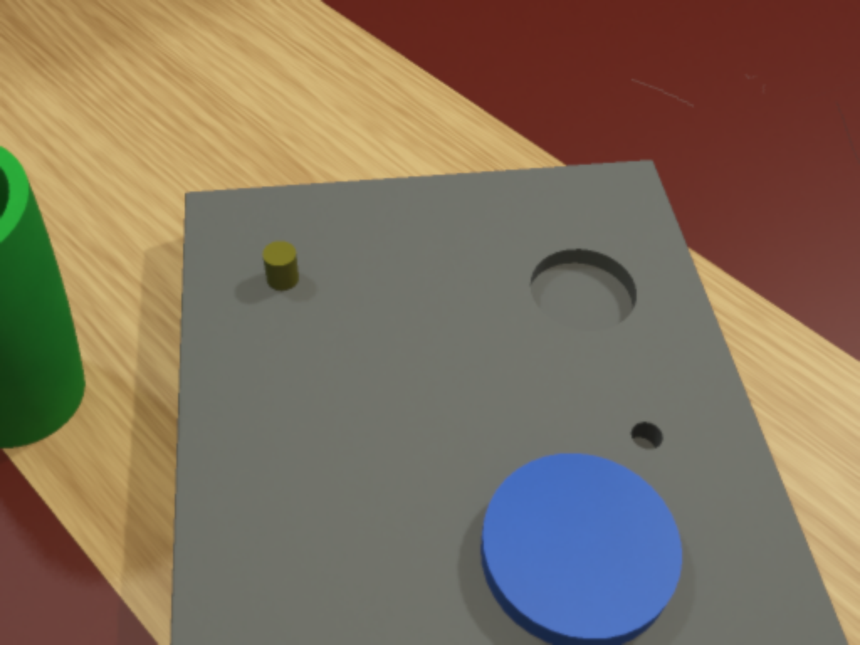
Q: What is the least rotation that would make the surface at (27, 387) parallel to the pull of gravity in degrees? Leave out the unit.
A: 6
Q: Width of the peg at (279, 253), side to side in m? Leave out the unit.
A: 0.01
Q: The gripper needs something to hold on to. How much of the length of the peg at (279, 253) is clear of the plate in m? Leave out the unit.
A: 0.01
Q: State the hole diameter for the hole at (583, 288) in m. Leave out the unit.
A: 0.03
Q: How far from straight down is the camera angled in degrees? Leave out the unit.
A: 38
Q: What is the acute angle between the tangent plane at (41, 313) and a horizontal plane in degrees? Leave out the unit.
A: 86
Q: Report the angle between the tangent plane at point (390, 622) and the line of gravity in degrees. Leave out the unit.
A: 90
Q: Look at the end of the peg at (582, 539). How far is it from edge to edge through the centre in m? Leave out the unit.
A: 0.05
